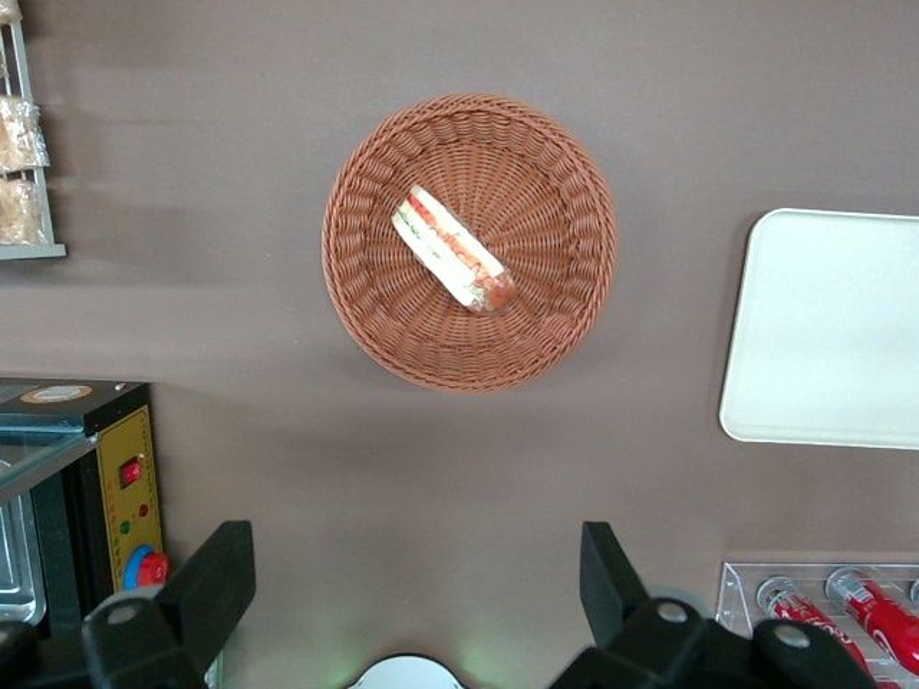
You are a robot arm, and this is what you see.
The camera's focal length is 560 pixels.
When resizing the outline of the sandwich to match the basket at pixel (359, 287), would a scale factor below 1 be an error?
yes
If the basket at pixel (359, 287) and the sandwich were moved into a crowded drawer, which would need the larger clear patch, the basket at pixel (359, 287) or the sandwich?
the basket
